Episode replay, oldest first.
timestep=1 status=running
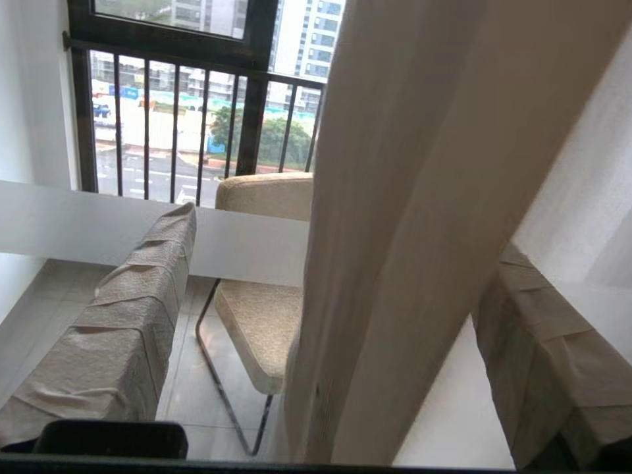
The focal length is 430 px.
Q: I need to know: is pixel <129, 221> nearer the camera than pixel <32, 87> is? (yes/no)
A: Yes
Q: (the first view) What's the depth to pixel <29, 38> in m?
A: That's 1.46 m.
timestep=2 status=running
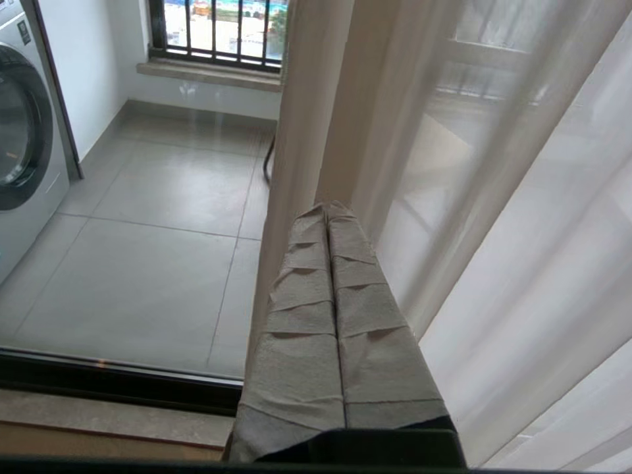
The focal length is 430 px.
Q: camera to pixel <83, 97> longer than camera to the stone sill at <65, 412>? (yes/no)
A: Yes
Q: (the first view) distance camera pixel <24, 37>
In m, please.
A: Close to 1.46 m.
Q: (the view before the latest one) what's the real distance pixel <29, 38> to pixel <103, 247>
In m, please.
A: Looks like 1.58 m.
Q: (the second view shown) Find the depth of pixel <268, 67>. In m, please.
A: Roughly 2.06 m from the viewpoint.
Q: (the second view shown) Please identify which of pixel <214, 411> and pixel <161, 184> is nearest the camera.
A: Pixel <214, 411> is the nearer one.
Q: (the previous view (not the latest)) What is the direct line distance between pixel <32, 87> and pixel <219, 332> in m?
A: Around 1.23 m.
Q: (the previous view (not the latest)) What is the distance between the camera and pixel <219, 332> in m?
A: That's 1.87 m.
